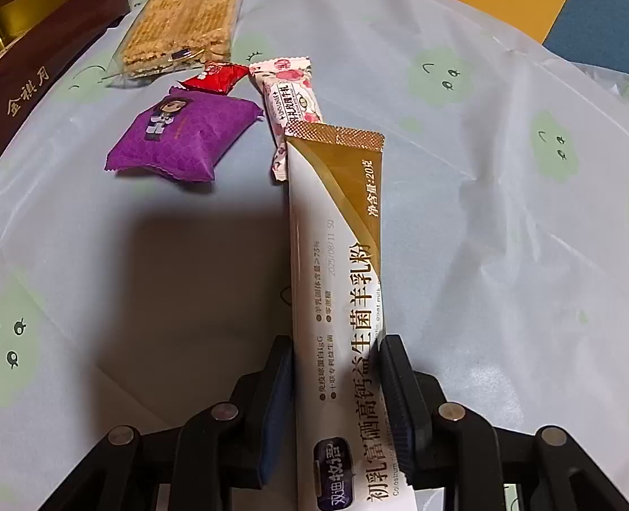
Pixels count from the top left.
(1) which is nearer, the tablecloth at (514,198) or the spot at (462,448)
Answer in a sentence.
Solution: Depth-wise, of the tablecloth at (514,198) and the spot at (462,448), the nearer is the spot at (462,448).
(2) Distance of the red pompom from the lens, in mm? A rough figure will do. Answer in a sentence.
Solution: I don't see any red pompom in this image.
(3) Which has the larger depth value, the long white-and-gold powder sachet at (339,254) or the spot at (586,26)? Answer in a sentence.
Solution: Ranking the long white-and-gold powder sachet at (339,254) and the spot at (586,26) by depth, the farther comes out as the spot at (586,26).
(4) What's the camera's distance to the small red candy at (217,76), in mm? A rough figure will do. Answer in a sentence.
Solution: From the viewpoint of this photo, the small red candy at (217,76) is 158 millimeters away.
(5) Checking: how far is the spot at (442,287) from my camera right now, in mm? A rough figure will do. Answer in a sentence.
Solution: The spot at (442,287) sits 138 millimeters from the camera.
